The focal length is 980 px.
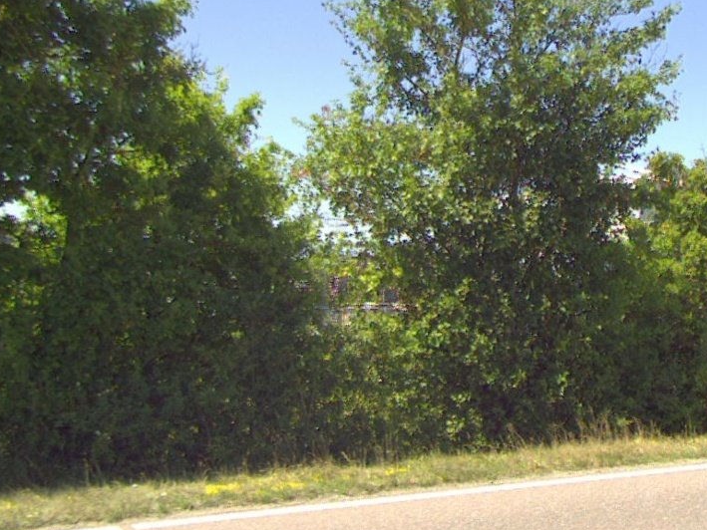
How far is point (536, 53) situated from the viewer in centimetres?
1135

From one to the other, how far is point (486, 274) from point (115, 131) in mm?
4377

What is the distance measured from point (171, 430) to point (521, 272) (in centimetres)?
430

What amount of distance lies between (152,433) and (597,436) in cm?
415

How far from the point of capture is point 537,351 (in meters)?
10.8

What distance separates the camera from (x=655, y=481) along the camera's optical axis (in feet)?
24.4

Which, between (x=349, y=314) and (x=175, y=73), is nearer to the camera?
(x=175, y=73)

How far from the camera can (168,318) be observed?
8.71 metres

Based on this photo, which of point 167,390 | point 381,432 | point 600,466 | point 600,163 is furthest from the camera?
point 600,163

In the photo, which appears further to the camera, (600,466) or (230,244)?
(230,244)

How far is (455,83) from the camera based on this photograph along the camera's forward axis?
10.4 metres

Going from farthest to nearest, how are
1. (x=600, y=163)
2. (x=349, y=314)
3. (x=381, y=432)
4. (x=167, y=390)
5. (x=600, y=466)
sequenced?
(x=349, y=314)
(x=600, y=163)
(x=381, y=432)
(x=167, y=390)
(x=600, y=466)

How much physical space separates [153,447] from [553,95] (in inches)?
222

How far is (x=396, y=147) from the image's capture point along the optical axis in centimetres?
997

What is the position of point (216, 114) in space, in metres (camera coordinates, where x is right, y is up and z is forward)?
(-1.49, 1.58, 10.74)

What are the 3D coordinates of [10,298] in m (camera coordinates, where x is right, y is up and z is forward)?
(-2.78, -0.26, 7.98)

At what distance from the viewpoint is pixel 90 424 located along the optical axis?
8.29m

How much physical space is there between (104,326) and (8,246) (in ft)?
3.34

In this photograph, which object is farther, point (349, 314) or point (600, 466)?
point (349, 314)

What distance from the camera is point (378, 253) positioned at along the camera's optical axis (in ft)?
35.1

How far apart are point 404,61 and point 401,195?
246 centimetres

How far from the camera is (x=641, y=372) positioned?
1166cm

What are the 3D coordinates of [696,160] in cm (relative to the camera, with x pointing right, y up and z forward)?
(824, 240, 2364)
